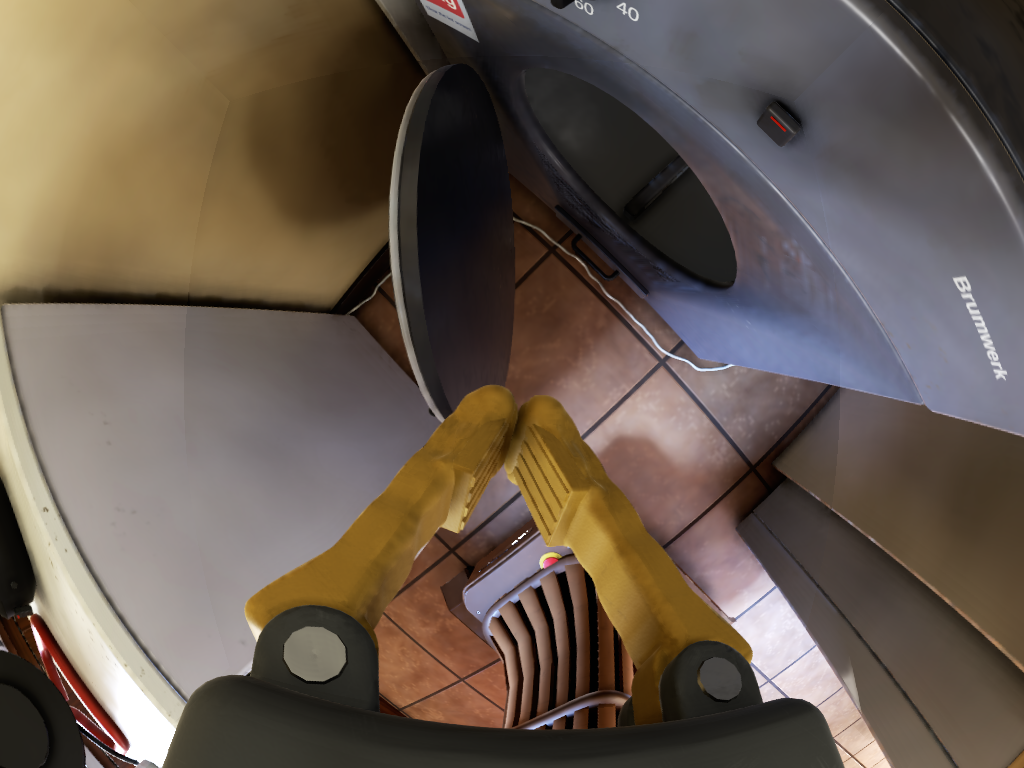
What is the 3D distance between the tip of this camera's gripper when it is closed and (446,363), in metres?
0.199

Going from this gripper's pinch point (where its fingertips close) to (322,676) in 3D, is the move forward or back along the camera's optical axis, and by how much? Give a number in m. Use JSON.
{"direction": "back", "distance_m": 0.093}

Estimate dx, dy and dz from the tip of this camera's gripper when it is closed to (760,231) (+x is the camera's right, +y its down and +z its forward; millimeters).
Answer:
(180, -124, 117)

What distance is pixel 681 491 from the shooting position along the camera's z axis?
2.859ft

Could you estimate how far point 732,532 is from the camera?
86.0cm

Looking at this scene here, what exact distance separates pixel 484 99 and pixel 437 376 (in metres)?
0.340

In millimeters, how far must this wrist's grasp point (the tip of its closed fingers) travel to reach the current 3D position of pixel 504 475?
823

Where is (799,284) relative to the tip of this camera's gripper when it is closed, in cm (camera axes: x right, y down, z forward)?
(21.7, -8.9, 12.2)

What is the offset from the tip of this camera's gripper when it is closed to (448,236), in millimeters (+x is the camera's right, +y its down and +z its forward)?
(-50, -132, 182)

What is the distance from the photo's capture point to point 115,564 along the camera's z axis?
18.4 cm

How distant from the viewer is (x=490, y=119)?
441 mm

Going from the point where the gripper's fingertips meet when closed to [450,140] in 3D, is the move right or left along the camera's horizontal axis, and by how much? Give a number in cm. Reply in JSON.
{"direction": "left", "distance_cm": 5.1}

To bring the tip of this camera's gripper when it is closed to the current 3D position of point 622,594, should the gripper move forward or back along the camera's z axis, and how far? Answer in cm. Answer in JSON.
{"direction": "back", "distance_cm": 5.5}

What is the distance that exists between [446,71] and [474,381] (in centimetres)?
29.2

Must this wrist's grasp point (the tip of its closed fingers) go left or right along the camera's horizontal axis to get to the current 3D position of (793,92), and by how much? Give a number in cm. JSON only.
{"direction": "right", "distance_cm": 12.3}

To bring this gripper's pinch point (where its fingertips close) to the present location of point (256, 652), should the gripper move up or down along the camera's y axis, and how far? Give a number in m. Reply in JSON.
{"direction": "down", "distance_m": 0.023}

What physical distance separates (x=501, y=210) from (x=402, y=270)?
31.2cm

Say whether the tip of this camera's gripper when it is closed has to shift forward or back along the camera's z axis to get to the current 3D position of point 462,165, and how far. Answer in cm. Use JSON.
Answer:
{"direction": "forward", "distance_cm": 20.8}

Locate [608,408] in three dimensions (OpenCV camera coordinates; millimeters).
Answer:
(207, 53, 880)

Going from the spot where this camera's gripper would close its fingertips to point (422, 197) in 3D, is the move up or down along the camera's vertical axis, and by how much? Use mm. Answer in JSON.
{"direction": "up", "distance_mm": 140}
